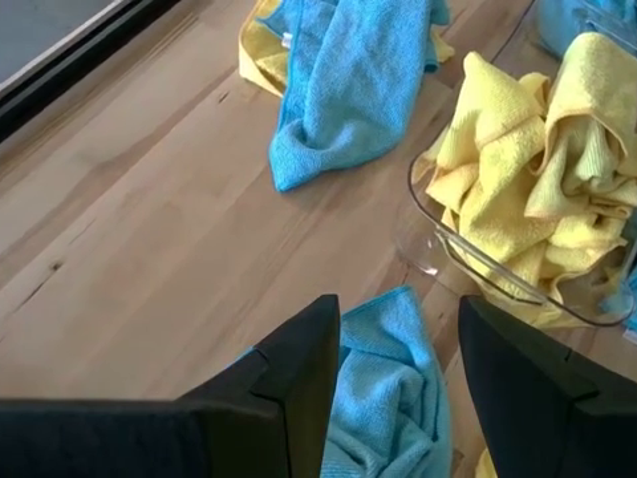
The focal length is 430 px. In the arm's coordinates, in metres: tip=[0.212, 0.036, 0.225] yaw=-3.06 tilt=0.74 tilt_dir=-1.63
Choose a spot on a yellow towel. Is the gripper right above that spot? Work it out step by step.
Yellow towel: at (263, 55)
Where the gripper would land: (339, 384)
Offset right in the picture: about -0.081 m
Offset up in the picture: about 0.290 m
Picture right, in the arm's axes = (cos(yaw), sin(yaw)) = (cos(-3.06), sin(-3.06)) = (-0.997, -0.082)
Picture up, in the arm's axes = (-sin(yaw), cos(yaw)) = (0.082, -0.997)
Move = offset right * picture right + offset up * picture up = -0.081 * (-0.997, -0.082) + 0.290 * (0.082, -0.997) = (0.105, -0.282) m
Goal = tip + move = (0.212, 0.036) + (0.105, -0.282) = (0.317, -0.246) m
Length of the move = sqrt(0.105^2 + (-0.282)^2) = 0.301 m
Lined up (within 0.02 m)? 0.301 >= 0.02, so no
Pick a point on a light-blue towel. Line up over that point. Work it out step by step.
Light-blue towel: at (390, 416)
Where the gripper would land: (339, 384)
Offset right in the picture: about 0.032 m
Offset up in the picture: about -0.023 m
Picture right, in the arm's axes = (cos(yaw), sin(yaw)) = (cos(-3.06), sin(-3.06)) = (-0.997, -0.082)
Picture up, in the arm's axes = (-sin(yaw), cos(yaw)) = (0.082, -0.997)
Move = offset right * picture right + offset up * picture up = 0.032 * (-0.997, -0.082) + (-0.023) * (0.082, -0.997) = (-0.034, 0.020) m
Goal = tip + move = (0.212, 0.036) + (-0.034, 0.020) = (0.178, 0.056) m
Length of the move = sqrt((-0.034)^2 + 0.020^2) = 0.039 m
Lined up before the move (within 0.02 m)? 0.039 >= 0.02, so no
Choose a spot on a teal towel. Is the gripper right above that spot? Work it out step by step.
Teal towel: at (360, 52)
Where the gripper would land: (339, 384)
Offset right in the picture: about 0.008 m
Offset up in the picture: about 0.278 m
Picture right, in the arm's axes = (cos(yaw), sin(yaw)) = (cos(-3.06), sin(-3.06)) = (-0.997, -0.082)
Picture up, in the arm's axes = (-sin(yaw), cos(yaw)) = (0.082, -0.997)
Move = offset right * picture right + offset up * picture up = 0.008 * (-0.997, -0.082) + 0.278 * (0.082, -0.997) = (0.015, -0.278) m
Goal = tip + move = (0.212, 0.036) + (0.015, -0.278) = (0.227, -0.242) m
Length of the move = sqrt(0.015^2 + (-0.278)^2) = 0.278 m
Lined up (within 0.02 m)? 0.278 >= 0.02, so no
